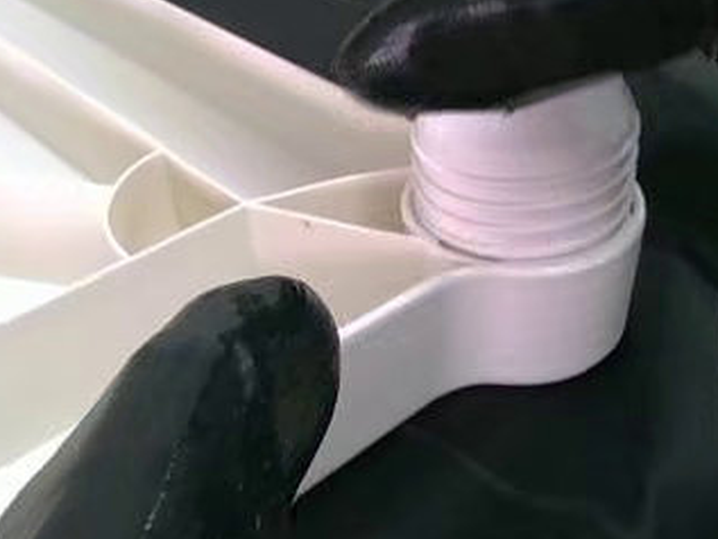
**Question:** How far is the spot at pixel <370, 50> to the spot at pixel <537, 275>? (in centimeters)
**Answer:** 7.2cm.

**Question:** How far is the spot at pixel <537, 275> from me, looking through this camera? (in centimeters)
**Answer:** 19.1cm.

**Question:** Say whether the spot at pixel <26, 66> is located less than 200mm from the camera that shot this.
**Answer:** No.

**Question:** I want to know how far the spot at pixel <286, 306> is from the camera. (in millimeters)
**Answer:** 93mm.

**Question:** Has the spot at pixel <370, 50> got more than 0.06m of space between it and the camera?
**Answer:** Yes.

